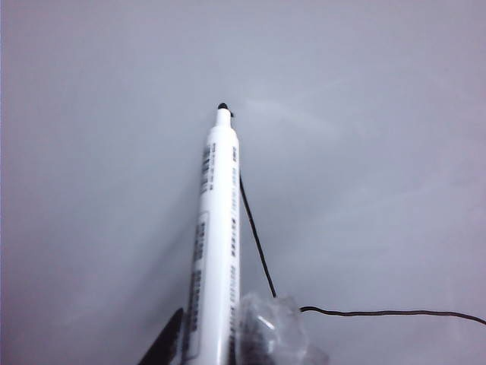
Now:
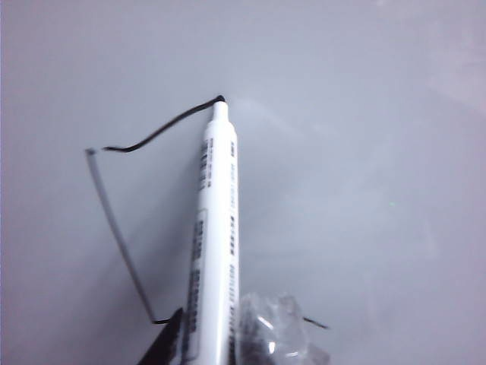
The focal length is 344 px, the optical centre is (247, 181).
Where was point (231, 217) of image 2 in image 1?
moved
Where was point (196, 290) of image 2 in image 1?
on the gripper
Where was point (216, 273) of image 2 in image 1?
moved
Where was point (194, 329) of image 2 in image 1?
on the gripper
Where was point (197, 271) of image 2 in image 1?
on the gripper
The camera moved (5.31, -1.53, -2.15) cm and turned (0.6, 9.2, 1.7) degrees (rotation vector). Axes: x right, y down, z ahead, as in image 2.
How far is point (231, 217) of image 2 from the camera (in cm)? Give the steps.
Same point in image 1: it moved, so can't triangulate
Depth by eye ≈ 11.5 cm
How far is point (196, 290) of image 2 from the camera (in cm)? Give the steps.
Same point in image 1: it moves with the camera, so can't triangulate
Depth by eye ≈ 9.6 cm
